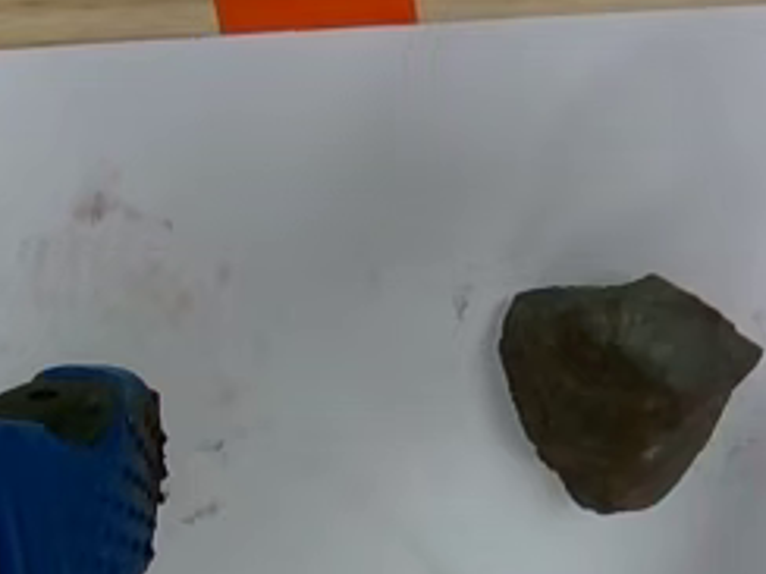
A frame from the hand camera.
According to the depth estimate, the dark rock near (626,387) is 121 mm from the camera.
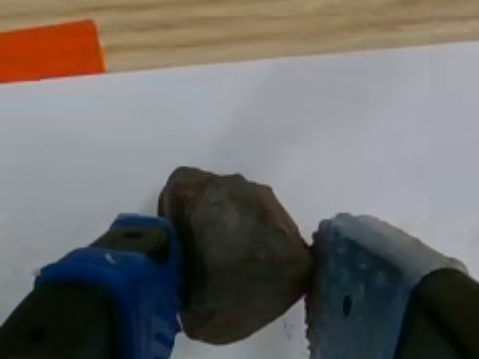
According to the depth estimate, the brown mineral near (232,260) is 131 mm from the camera.
